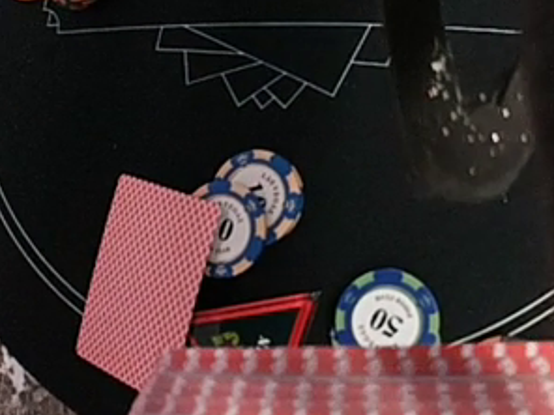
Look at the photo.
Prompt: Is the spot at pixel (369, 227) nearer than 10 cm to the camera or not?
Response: No

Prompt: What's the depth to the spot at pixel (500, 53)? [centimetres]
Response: 24.1 cm

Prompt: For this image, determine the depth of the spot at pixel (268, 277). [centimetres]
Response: 26.4 cm

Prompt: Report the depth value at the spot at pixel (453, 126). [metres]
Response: 0.103 m

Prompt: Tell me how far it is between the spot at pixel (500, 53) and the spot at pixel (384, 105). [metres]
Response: 0.052 m

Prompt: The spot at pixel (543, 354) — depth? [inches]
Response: 2.6 in

